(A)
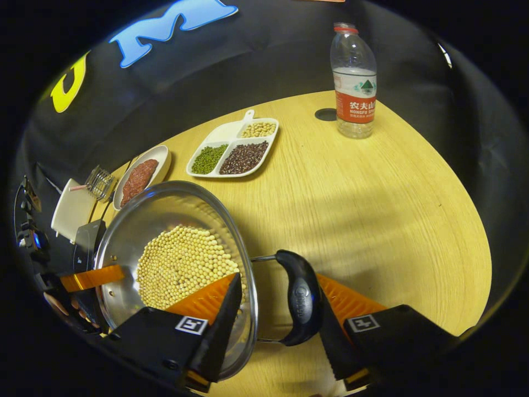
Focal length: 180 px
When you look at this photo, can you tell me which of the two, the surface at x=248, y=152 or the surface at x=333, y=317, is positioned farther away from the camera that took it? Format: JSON {"answer": "surface at x=248, y=152"}
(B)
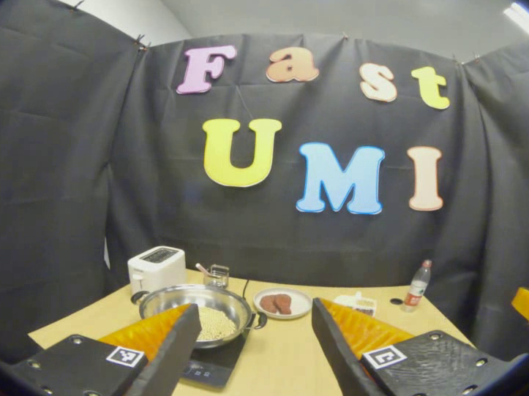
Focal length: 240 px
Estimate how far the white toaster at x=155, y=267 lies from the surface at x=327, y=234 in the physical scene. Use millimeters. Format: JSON {"answer_mm": 686}
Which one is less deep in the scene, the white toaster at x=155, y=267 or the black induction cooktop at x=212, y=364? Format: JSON {"answer": "black induction cooktop"}
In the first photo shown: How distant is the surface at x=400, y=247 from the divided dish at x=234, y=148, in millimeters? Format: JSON {"answer_mm": 300}
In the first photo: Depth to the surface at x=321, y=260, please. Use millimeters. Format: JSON {"answer_mm": 163}
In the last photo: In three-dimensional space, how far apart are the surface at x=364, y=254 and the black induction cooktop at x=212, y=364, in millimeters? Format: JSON {"answer_mm": 795}
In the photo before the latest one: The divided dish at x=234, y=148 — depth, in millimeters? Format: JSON {"answer_mm": 301}
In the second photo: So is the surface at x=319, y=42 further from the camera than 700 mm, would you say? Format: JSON {"answer": true}
